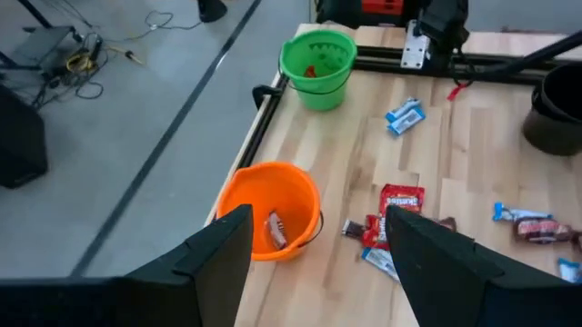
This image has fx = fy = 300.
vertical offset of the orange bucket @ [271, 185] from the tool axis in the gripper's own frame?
16.5 centimeters down

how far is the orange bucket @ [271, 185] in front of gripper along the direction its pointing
40.5 centimeters

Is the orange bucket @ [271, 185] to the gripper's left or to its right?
left

